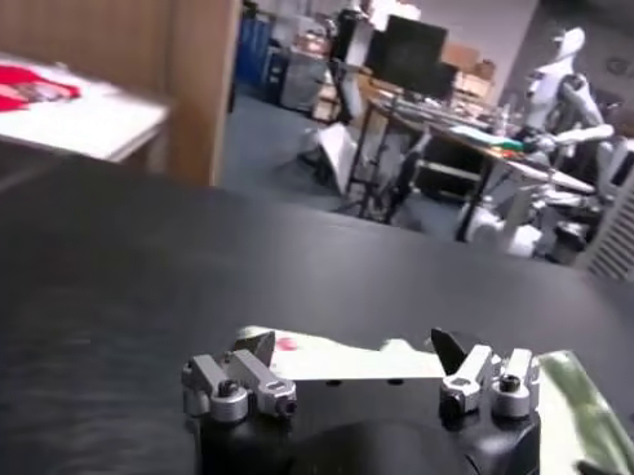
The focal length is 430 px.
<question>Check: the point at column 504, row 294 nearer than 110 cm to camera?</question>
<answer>yep</answer>
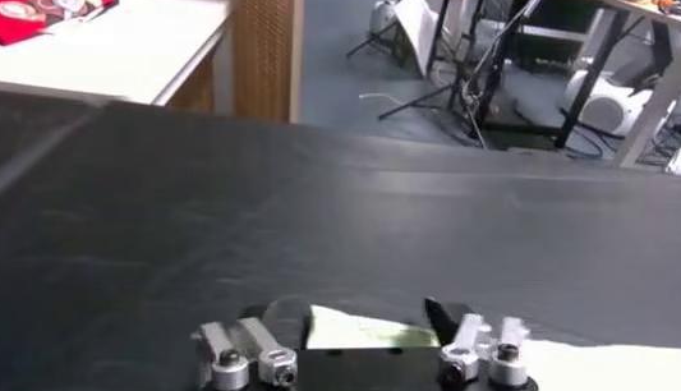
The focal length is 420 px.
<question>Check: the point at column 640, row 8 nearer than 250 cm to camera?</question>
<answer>yep</answer>
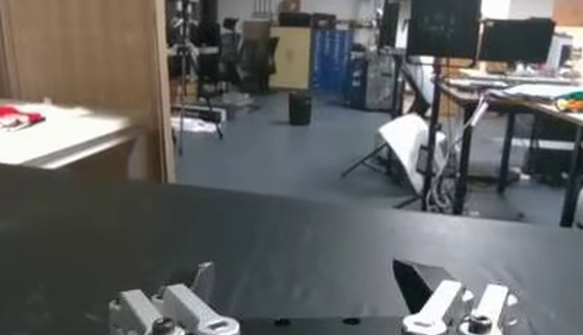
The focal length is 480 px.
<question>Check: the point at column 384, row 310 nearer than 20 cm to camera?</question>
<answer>nope</answer>
